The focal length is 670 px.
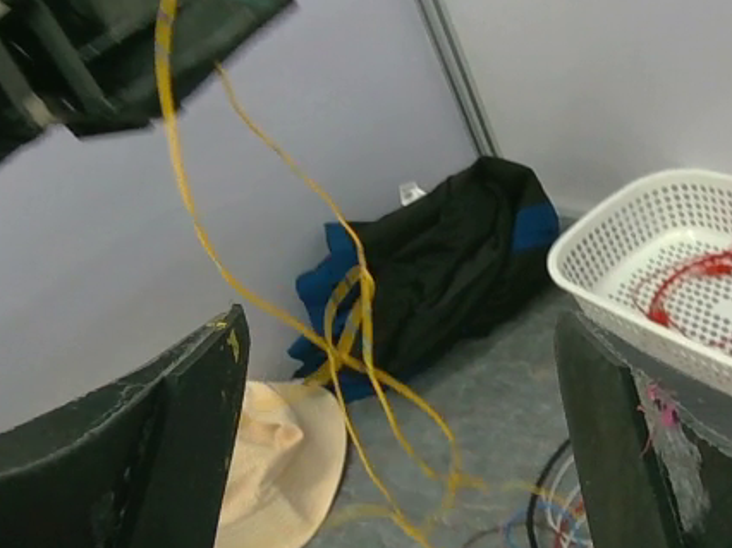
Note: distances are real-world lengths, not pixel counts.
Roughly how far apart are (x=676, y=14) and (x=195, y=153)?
0.576 m

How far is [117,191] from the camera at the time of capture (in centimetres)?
79.8

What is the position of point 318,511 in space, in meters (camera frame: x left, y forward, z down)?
(0.050, 0.743, 0.255)

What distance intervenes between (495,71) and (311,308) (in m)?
0.431

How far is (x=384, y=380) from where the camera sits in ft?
2.718

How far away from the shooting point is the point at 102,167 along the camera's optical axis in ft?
2.566

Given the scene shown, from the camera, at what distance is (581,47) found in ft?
2.632

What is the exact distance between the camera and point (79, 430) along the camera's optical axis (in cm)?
8.7

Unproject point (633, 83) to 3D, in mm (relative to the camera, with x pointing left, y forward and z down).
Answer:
(-322, 776, -229)

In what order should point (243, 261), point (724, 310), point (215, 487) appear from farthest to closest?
point (243, 261)
point (724, 310)
point (215, 487)

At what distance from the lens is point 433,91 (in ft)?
3.293

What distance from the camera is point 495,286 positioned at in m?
0.816

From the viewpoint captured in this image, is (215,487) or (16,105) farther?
(16,105)

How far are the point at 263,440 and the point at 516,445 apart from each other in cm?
29.0

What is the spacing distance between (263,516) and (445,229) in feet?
1.272

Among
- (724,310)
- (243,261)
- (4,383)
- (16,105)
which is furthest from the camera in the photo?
(243,261)

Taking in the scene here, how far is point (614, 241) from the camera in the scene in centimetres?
82.0

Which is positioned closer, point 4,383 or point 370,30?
point 4,383

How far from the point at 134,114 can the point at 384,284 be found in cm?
61.2

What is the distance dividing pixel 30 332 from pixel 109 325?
0.084 m

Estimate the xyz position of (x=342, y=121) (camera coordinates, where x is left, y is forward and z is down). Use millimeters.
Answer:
(31, 932, -214)

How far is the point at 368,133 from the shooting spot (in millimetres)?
959

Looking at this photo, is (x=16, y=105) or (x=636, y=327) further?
(x=636, y=327)
